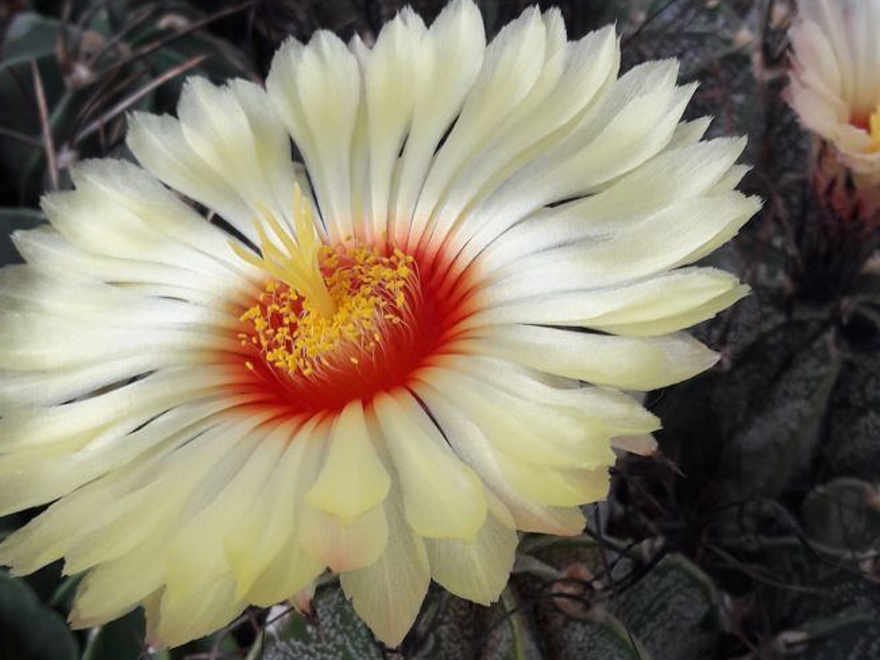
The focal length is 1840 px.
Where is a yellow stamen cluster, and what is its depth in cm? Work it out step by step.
Pixel: (348, 320)
Endpoints: (259, 350), (415, 266)
Apparent size = √((415 - 259)² + (350 - 266)²) = 177 px
Actual size ≈ 1.8 cm
Depth = focal length · actual size / apparent size = 1840 · 1.8 / 177 = 18.7 cm
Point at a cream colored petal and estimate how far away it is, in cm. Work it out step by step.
Pixel: (626, 251)
Endpoints: (483, 297), (756, 208)
Apparent size = √((756 - 483)² + (297 - 208)²) = 287 px
Actual size ≈ 2.5 cm
Depth = focal length · actual size / apparent size = 1840 · 2.5 / 287 = 16.0 cm
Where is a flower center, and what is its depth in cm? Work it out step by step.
Pixel: (339, 316)
Endpoints: (239, 319), (466, 311)
Apparent size = √((466 - 239)² + (319 - 311)²) = 227 px
Actual size ≈ 2.2 cm
Depth = focal length · actual size / apparent size = 1840 · 2.2 / 227 = 17.8 cm
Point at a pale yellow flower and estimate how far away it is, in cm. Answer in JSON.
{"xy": [350, 321], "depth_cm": 18.0}
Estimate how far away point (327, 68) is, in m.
0.185
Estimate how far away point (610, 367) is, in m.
0.155
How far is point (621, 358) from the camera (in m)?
0.154
